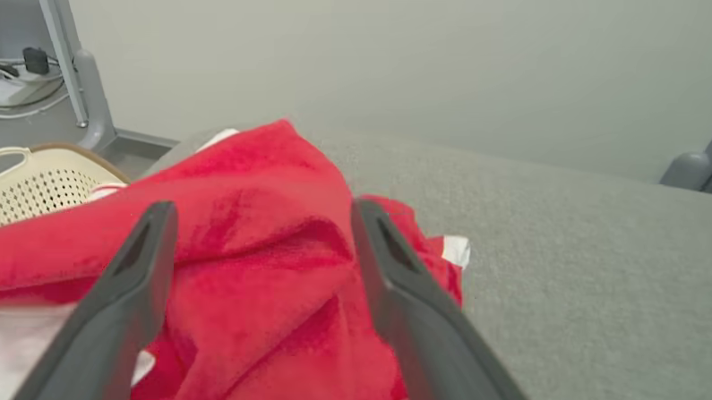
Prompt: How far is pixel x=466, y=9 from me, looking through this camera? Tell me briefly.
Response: The estimated depth of pixel x=466, y=9 from the camera is 58.2 centimeters.

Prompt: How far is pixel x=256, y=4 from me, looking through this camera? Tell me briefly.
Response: The estimated depth of pixel x=256, y=4 from the camera is 61.8 centimeters.

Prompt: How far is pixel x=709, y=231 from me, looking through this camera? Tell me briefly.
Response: The estimated depth of pixel x=709, y=231 from the camera is 32.5 centimeters.

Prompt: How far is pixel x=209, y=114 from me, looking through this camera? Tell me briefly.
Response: The estimated depth of pixel x=209, y=114 from the camera is 76.2 centimeters.

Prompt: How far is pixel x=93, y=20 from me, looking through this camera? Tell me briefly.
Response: The estimated depth of pixel x=93, y=20 from the camera is 67.2 centimeters.

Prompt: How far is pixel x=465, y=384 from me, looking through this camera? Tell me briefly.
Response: The estimated depth of pixel x=465, y=384 from the camera is 6.6 centimeters.

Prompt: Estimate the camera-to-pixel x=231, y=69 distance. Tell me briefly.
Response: Along the camera's viewing axis, pixel x=231, y=69 is 69.3 centimeters out.

